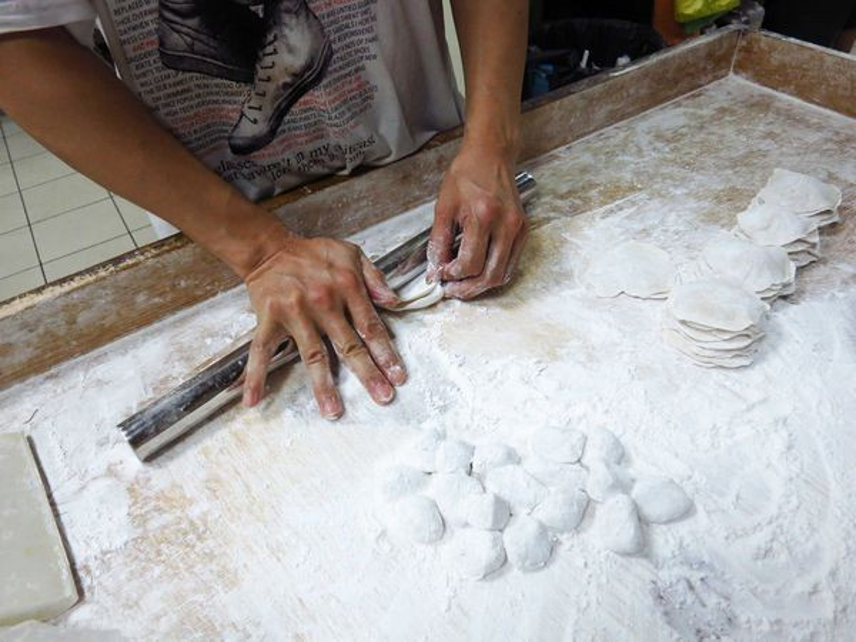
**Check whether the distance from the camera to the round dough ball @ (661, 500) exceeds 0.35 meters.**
Yes

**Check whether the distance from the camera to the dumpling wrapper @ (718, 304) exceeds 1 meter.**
No

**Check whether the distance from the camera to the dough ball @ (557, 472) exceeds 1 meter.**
No

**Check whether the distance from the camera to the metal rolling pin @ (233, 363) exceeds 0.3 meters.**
Yes

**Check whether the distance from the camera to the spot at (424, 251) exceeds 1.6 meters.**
No

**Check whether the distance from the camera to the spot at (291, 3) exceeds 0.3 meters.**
Yes

